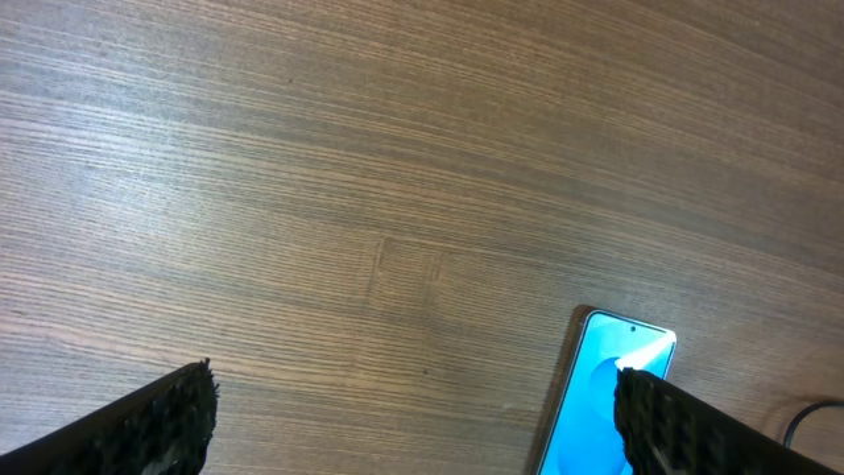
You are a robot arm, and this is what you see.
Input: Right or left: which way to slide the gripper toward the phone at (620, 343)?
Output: The phone at (620, 343) is positioned to the gripper's right.
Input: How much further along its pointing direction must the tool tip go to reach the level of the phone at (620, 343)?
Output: Along the gripper's pointing direction, the phone at (620, 343) lies ahead of the fingertips by 156 mm.
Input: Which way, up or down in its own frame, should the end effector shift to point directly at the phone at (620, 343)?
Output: To aim directly at the phone at (620, 343), the end effector must shift, in its own frame, down.
